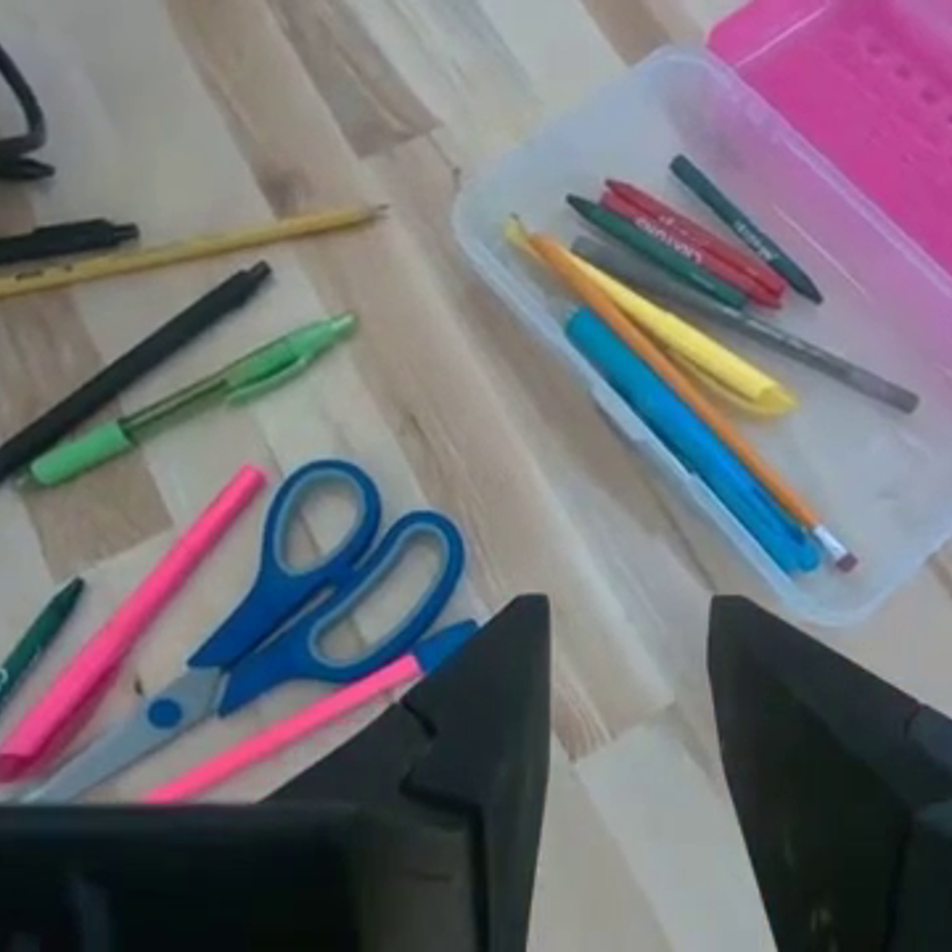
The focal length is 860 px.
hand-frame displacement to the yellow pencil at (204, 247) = Left: 153 mm, up: 22 mm, forward: 268 mm
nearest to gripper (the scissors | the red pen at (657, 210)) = The scissors
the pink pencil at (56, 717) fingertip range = 261 mm
